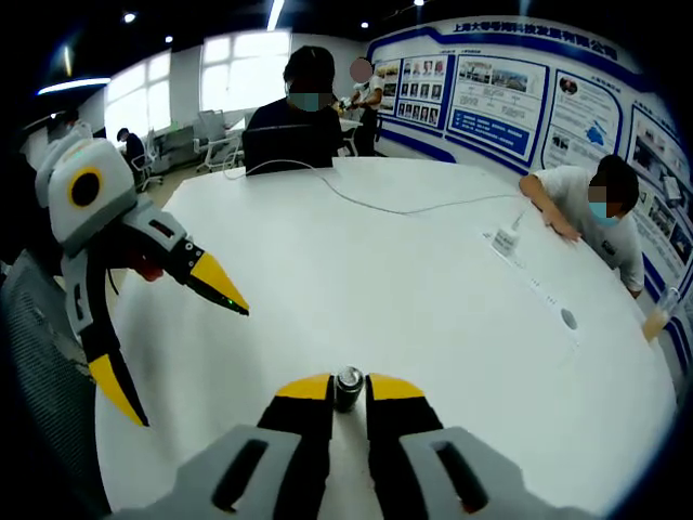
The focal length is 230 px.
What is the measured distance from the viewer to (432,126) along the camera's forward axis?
2.419m

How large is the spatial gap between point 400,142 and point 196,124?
11.336ft

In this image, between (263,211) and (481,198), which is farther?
(481,198)

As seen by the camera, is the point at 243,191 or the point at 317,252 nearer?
the point at 317,252

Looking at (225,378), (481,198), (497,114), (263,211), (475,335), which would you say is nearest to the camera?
(225,378)

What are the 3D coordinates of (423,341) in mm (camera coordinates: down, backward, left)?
(69, -194, -67)

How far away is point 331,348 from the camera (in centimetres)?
18.4

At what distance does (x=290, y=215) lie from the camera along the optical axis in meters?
0.347

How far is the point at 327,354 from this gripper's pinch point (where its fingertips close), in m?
0.059

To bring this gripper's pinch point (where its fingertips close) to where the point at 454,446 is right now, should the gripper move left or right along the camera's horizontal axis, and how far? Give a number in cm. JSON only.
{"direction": "right", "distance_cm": 2.5}

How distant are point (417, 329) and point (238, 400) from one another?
0.168 meters

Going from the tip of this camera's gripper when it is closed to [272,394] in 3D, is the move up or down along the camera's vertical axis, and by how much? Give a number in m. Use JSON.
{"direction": "down", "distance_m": 0.035}

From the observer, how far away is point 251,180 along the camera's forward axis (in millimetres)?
471

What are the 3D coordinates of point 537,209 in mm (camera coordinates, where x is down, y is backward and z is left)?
(-201, -580, -654)

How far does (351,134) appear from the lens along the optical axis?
195.6 centimetres

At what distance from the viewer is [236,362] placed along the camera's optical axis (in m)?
0.161

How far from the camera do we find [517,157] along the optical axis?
4.984ft

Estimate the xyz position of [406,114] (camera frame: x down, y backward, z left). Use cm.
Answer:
(-229.1, -279.2, -84.0)

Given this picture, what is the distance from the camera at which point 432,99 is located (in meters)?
2.218

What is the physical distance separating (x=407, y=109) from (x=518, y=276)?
3459mm

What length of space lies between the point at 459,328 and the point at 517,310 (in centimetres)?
10.3

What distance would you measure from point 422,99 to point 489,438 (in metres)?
3.423

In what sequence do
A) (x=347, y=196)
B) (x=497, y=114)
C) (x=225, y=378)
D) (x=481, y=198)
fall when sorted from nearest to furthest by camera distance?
(x=225, y=378)
(x=347, y=196)
(x=481, y=198)
(x=497, y=114)

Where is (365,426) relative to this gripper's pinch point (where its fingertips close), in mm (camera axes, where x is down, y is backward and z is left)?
(52, -9, -7)

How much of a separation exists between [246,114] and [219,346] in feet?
4.337

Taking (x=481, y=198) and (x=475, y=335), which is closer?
(x=475, y=335)

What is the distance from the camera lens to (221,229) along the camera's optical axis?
0.307 m
